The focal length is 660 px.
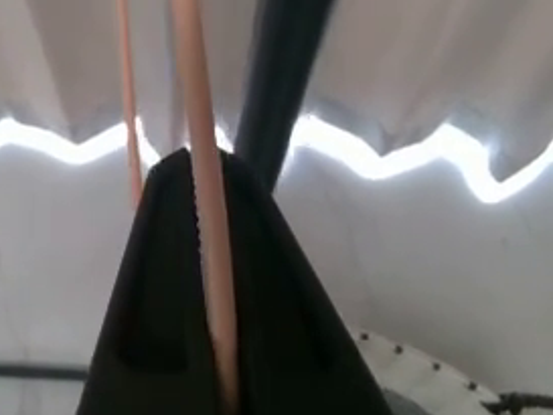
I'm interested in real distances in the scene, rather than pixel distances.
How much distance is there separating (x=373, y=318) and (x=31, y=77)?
2.257 ft

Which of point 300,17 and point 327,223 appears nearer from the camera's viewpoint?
point 300,17

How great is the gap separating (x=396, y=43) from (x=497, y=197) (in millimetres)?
424

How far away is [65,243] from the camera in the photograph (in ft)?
3.655

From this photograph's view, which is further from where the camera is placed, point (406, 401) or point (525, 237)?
point (525, 237)

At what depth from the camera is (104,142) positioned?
3.870 feet

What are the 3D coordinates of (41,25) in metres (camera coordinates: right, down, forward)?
(-0.323, -0.253, 0.858)

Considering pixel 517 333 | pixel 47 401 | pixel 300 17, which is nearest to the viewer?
pixel 300 17

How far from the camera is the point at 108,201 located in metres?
1.156

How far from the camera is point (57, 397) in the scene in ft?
3.328

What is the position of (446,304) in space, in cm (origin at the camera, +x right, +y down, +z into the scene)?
(27.5, 16.1, 117.6)

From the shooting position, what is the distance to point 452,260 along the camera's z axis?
3.960ft

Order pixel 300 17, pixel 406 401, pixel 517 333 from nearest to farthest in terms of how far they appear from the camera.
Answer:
1. pixel 300 17
2. pixel 406 401
3. pixel 517 333

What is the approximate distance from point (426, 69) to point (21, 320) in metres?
0.753

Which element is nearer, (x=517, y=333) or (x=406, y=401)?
(x=406, y=401)

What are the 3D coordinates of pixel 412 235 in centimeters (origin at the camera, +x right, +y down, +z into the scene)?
(22.8, 4.8, 121.3)

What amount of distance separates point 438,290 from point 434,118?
11.40 inches

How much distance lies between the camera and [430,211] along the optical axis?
4.046 feet

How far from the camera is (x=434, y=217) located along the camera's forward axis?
122.9 cm

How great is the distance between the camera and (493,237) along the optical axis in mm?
1234

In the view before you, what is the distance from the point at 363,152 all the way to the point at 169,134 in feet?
1.213

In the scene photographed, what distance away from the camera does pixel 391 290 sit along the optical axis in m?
1.171

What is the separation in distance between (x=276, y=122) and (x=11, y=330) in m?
0.967
